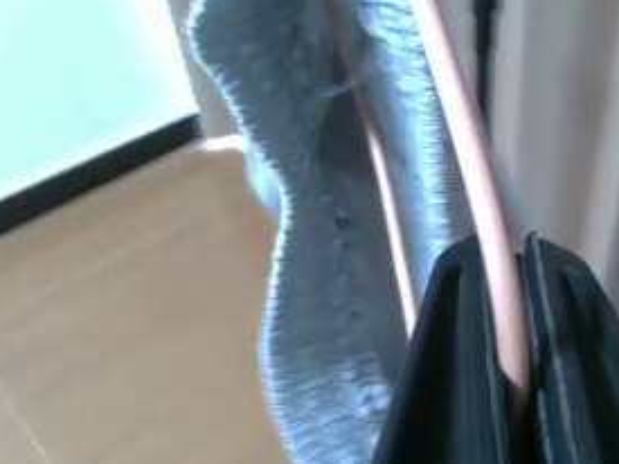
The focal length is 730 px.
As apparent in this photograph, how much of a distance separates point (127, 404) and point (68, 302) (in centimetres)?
34.6

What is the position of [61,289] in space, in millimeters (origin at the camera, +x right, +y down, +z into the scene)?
(-538, 133, 1752)

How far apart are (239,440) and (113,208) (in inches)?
31.09

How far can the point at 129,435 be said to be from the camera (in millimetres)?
1415

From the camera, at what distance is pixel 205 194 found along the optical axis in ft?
6.075

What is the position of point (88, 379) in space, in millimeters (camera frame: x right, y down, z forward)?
(-429, 298, 1542)

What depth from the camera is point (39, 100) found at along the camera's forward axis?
1918mm

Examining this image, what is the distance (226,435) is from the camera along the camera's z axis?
136.6 centimetres

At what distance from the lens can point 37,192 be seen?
1.964 m

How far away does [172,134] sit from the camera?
2.070 meters

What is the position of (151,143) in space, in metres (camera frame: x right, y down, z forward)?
(-0.398, -0.228, 2.055)

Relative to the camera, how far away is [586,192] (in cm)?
101.4

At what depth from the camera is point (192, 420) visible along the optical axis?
140.7 centimetres

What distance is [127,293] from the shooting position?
1700mm

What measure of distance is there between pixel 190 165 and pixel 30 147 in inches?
14.99
